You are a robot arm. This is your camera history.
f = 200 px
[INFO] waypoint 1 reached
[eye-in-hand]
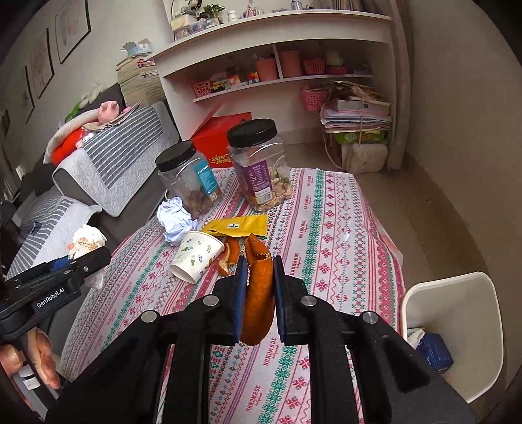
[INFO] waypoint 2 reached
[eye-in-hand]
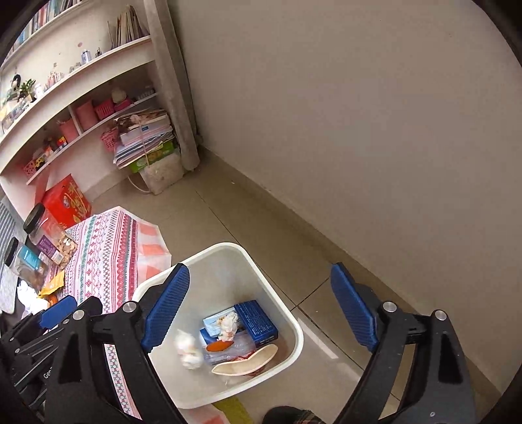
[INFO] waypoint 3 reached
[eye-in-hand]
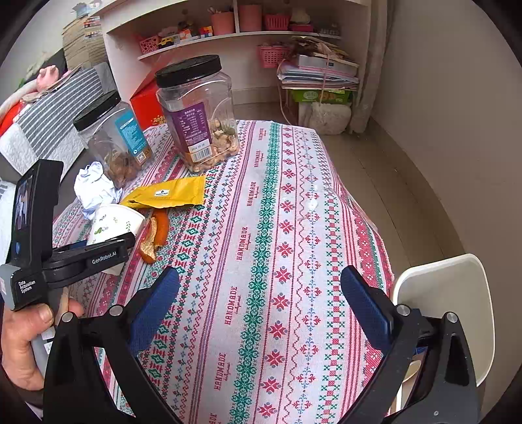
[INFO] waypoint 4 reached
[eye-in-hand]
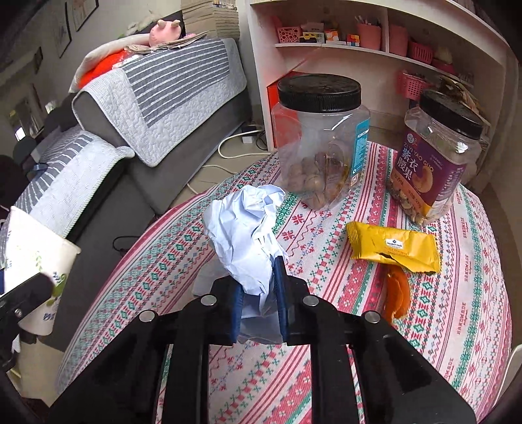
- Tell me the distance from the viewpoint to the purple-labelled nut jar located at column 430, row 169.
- 16.7 centimeters
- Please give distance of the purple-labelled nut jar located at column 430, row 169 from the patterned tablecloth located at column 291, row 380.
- 26.6 centimeters
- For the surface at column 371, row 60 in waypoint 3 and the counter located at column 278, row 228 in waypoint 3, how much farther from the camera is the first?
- 27.6 centimeters
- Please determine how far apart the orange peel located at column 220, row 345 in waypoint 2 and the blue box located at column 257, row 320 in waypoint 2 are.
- 11.2 centimeters
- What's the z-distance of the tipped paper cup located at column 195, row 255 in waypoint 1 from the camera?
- 31.0 centimeters
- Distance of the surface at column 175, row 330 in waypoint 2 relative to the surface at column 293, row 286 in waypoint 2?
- 33.0 centimeters
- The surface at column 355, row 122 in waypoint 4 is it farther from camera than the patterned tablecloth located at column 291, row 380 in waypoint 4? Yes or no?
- yes
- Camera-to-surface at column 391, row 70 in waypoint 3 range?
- 53.1 centimeters
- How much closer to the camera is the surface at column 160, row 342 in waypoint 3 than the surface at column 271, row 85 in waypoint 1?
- 84.5 centimeters
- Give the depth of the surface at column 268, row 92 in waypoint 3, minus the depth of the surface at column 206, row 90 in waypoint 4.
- 36.8 centimeters
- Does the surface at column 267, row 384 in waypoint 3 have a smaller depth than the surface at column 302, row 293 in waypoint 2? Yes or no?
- yes
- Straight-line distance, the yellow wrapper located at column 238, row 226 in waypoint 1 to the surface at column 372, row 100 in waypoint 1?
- 77.8 centimeters
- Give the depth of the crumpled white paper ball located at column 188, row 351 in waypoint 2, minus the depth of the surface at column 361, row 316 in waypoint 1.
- 28.2 centimeters
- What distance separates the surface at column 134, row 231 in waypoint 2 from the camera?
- 46.5 centimeters
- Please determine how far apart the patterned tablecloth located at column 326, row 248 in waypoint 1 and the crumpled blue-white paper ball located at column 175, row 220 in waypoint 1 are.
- 29.6 centimeters
